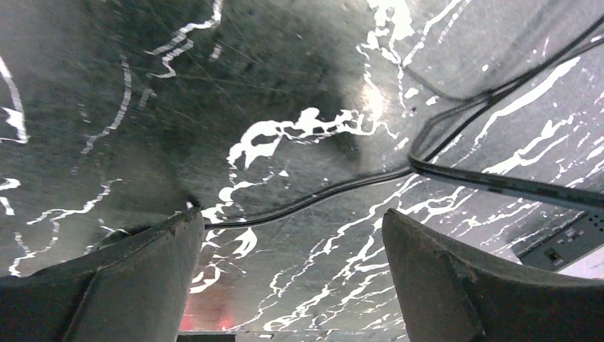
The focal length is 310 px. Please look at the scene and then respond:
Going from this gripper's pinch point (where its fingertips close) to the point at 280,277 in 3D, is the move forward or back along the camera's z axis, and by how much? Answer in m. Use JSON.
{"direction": "forward", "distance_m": 0.070}

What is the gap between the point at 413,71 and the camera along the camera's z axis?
0.379ft

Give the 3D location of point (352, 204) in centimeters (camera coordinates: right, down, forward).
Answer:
(3.1, 1.7, 17.1)

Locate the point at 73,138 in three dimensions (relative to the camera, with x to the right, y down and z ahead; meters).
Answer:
(-0.078, -0.012, 0.106)

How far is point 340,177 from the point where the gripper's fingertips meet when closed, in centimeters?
2.9

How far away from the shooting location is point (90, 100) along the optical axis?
9.8cm

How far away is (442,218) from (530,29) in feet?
0.41

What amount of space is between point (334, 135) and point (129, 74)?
3.08 inches

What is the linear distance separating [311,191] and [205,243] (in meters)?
0.07

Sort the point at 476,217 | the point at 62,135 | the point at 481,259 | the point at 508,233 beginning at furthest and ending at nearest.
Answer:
the point at 508,233, the point at 476,217, the point at 62,135, the point at 481,259

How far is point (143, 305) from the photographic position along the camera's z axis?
0.09 m

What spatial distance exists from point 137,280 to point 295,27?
0.290 ft

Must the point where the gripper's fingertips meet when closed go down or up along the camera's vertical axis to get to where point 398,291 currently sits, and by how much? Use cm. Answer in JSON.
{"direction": "down", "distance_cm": 3.1}

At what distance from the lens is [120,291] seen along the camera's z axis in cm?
7.9

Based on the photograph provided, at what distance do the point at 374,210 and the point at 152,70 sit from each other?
0.14 meters

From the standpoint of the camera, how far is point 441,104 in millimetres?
131

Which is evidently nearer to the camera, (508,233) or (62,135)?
(62,135)

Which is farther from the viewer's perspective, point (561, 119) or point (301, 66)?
point (561, 119)

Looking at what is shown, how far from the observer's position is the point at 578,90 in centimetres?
14.3

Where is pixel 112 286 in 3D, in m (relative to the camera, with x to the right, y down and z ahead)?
(-0.046, 0.028, 0.076)

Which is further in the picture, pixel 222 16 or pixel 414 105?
pixel 414 105

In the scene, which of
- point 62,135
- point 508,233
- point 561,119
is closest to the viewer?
point 62,135

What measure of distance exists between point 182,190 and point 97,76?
5.8 centimetres

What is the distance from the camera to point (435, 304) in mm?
92

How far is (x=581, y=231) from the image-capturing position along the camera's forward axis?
256mm

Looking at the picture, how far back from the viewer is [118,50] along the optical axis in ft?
0.29

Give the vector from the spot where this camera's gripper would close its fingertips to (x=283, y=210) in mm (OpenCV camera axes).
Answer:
(-5, 1, 13)
